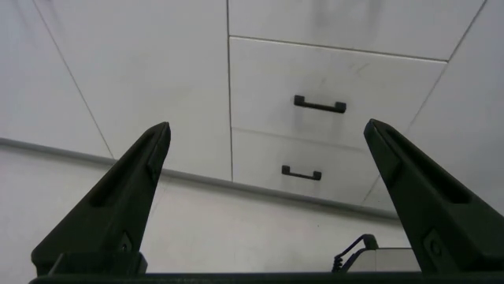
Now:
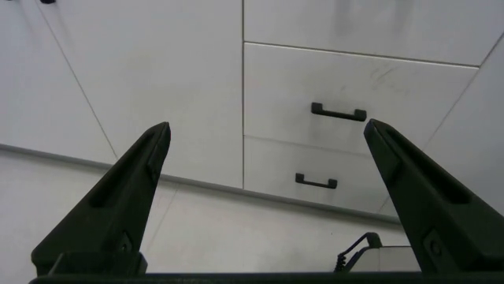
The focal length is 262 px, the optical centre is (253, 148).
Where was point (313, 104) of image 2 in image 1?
[296, 97]
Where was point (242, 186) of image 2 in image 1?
[231, 179]
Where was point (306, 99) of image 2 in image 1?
[290, 92]
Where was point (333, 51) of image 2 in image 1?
[313, 46]
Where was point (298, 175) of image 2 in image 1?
[284, 167]
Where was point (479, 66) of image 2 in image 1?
[448, 61]
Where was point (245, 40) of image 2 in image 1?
[230, 35]
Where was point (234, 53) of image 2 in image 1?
[220, 47]
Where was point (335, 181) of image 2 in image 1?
[319, 173]
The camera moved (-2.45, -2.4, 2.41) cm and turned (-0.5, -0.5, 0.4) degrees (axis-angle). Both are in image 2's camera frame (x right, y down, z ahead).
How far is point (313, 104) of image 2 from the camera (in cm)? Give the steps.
Match in image 1: (296, 97)
Lens distortion: small
Without the rotation = (296, 97) rotated by (0.5, 0.5, -0.4) degrees = (298, 94)
Disparity in x = 298 - 313 = -15 px
Pixels from centre = 298 - 253 = 45 px
Depth = (focal length * move right - pixels from centre * move ahead) / disparity = (262 * (-2.45) - 45 * 2.41) / (-15) = (-641.9 - 108.45) / (-15) = -750.35 / (-15) = 50.0 cm
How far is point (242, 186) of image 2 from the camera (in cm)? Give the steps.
Match in image 1: (231, 179)
Lens distortion: small
Without the rotation = (231, 179) rotated by (0.5, 0.5, -0.4) degrees = (234, 177)
Disparity in y = 177 - 186 = -9 px, too small to triangulate
Depth ≈ 72.2 cm
